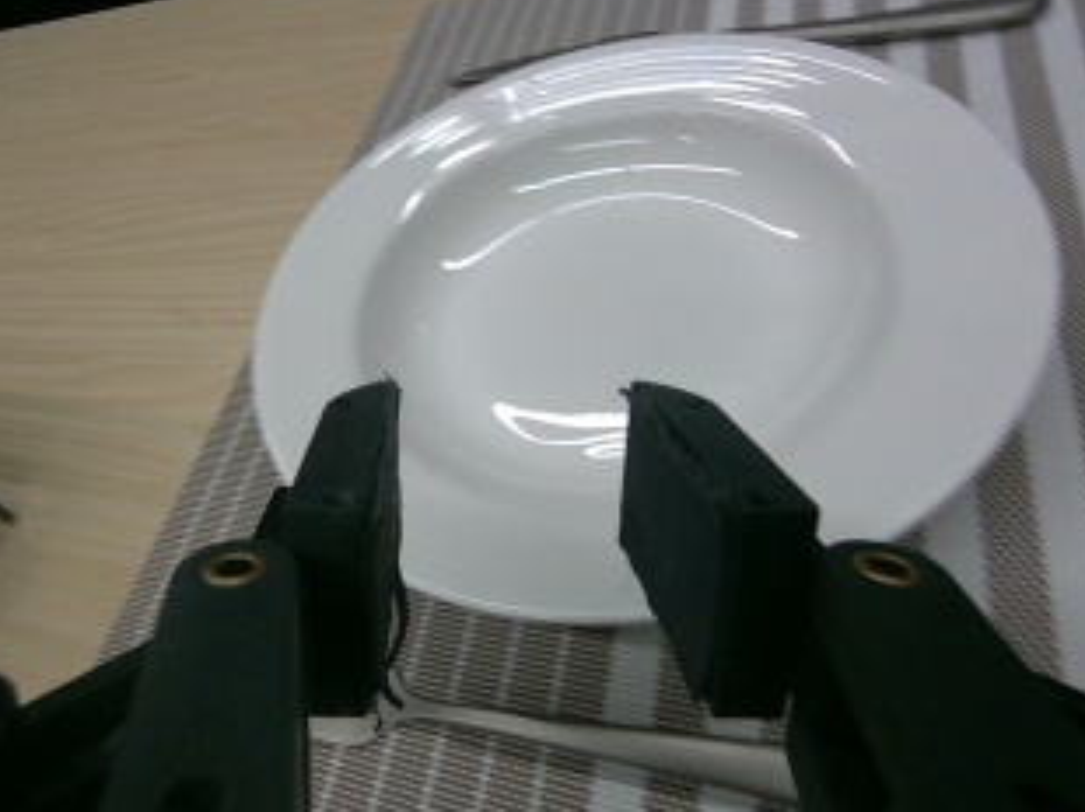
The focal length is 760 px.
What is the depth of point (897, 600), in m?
0.063
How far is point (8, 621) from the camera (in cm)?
24.8
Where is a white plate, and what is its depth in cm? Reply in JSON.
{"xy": [719, 215], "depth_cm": 24.9}
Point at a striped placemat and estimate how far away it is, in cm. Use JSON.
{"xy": [1058, 537], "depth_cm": 17.0}
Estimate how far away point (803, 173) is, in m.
0.232
